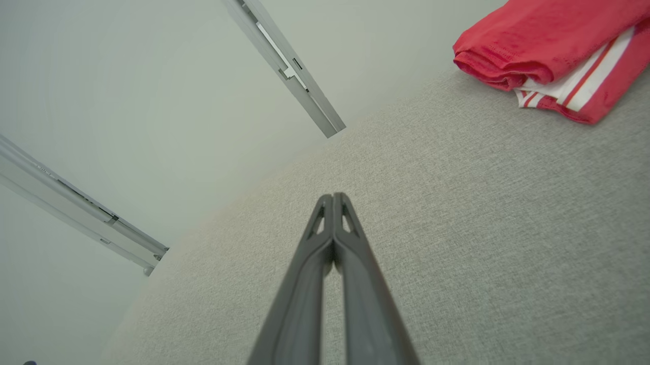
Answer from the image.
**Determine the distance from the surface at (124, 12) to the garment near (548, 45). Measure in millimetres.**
About 917mm

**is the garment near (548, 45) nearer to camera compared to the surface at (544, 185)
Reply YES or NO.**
NO

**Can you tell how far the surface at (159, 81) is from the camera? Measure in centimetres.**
About 74.8cm

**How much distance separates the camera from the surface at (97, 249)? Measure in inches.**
About 40.2in

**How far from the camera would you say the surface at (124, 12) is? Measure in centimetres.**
About 64.2cm

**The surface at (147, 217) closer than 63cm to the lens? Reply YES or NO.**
NO

